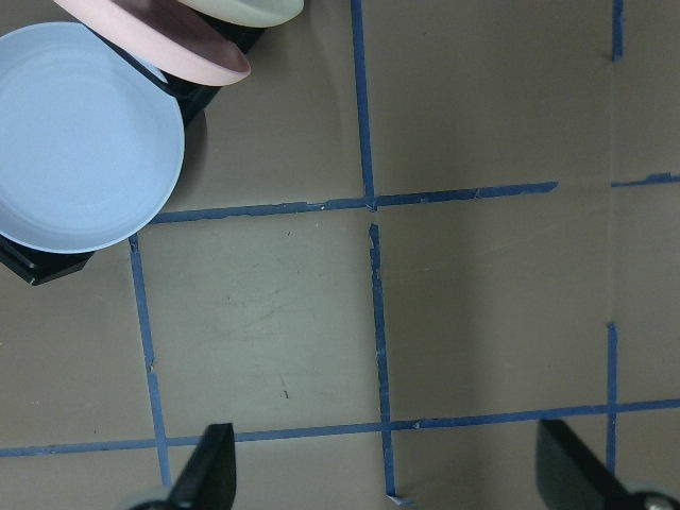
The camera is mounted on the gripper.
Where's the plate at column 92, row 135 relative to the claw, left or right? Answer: Left
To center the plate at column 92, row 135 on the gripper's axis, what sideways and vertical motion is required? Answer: Left 24.7 cm and up 13.6 cm
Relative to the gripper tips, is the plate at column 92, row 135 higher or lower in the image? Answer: Higher
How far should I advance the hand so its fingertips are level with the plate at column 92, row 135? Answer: About 31.2 cm
